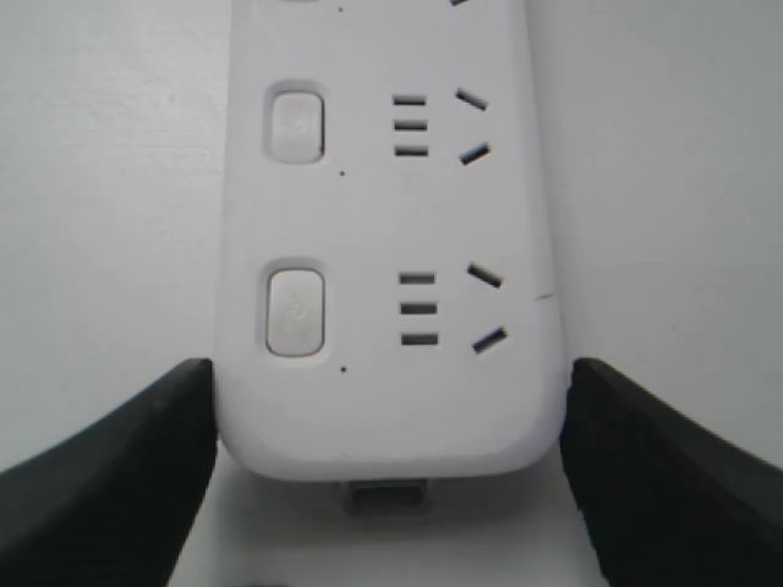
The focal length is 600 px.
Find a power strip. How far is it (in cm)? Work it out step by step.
Position in the image: (389, 343)
Edge pixels: (224, 240), (548, 240)
Size in the image = 548 − 224 = 324 px
True size ≈ 7.0 cm
Depth = focal length × true size ÷ size in the image = 600 × 7.0 ÷ 324 = 13.0 cm
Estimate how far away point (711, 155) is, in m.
0.18
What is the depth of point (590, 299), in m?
0.16
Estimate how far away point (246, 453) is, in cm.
11.5
